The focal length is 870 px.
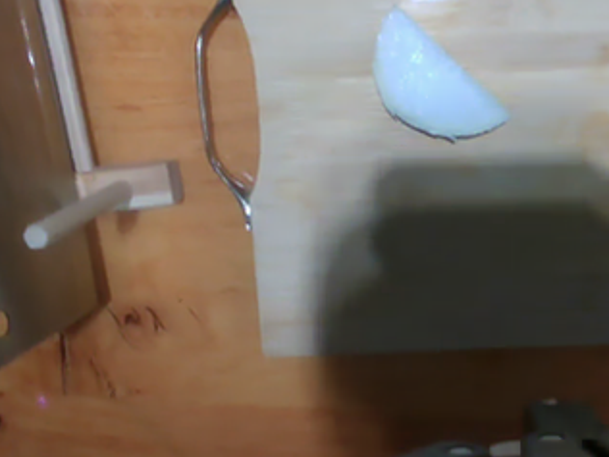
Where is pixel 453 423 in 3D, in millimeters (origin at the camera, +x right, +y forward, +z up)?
(75, 435, -98)

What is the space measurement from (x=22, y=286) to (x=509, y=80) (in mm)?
224

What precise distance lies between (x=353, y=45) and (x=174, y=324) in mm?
165

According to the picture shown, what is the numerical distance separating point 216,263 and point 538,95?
0.569 feet

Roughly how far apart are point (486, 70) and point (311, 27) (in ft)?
0.263

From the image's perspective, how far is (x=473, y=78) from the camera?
0.382 metres

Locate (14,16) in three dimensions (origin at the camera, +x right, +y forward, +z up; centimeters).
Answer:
(-12.2, 38.7, 9.0)

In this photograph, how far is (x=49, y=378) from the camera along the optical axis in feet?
1.503

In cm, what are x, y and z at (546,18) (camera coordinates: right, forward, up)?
(10.6, 37.3, 9.2)

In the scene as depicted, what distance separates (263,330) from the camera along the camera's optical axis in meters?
0.424

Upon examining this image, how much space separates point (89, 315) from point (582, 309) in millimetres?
241

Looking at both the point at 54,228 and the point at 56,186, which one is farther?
the point at 56,186

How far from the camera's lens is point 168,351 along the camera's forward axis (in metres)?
0.446

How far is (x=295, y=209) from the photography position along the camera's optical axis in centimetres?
40.7

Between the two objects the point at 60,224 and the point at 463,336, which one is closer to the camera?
the point at 60,224

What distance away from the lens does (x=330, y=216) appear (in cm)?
40.6

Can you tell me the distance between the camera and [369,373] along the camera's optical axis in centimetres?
43.5

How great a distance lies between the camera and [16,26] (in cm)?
38.8

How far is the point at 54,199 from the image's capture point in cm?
40.2

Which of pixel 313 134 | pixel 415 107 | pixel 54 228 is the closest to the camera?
pixel 54 228

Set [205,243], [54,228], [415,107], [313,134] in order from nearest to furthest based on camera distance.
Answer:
[54,228] → [415,107] → [313,134] → [205,243]

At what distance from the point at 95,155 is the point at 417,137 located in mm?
153

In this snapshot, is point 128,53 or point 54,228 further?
point 128,53
